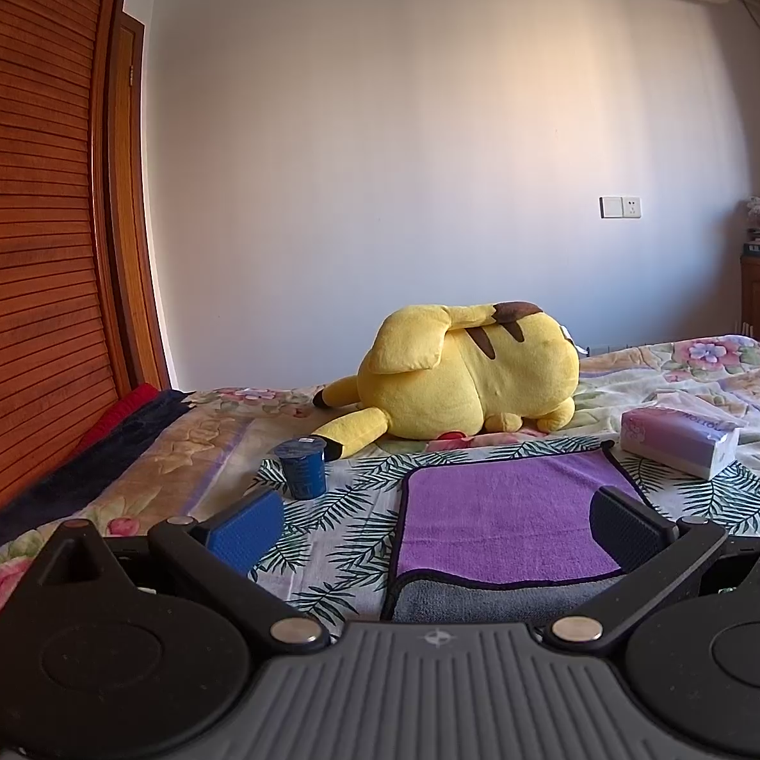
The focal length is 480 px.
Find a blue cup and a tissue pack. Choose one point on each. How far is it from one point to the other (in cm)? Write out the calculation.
Blue cup: pixel (303, 467), depth ~ 56.2 cm
Tissue pack: pixel (682, 440), depth ~ 54.6 cm
Offset in the image plane ~ 47.5 cm
Depth offset = 56.2 - 54.6 = 1.6 cm
Straight-line distance = sqrt(offset in the image plane**2 + depth offset**2) = sqrt(47.5**2 + 1.6**2) = 47.5 cm
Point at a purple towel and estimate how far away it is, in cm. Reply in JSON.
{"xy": [500, 513], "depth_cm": 51.1}
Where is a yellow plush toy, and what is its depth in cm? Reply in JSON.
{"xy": [468, 379], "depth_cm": 77.5}
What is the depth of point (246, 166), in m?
1.595
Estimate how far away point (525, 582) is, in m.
0.379
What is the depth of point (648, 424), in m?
0.590
